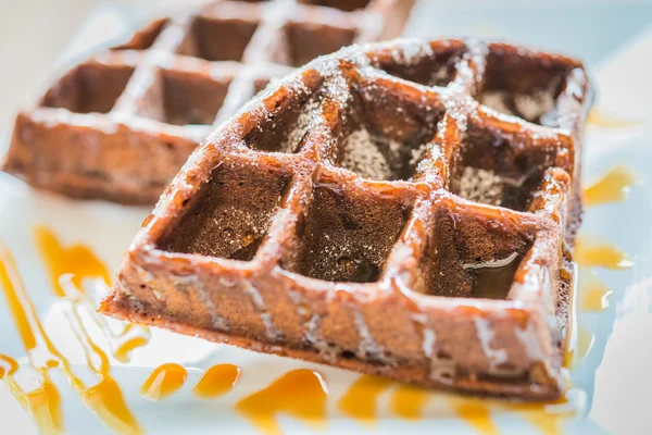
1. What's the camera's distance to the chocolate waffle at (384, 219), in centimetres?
21.0 cm
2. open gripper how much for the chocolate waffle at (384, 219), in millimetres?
90 mm
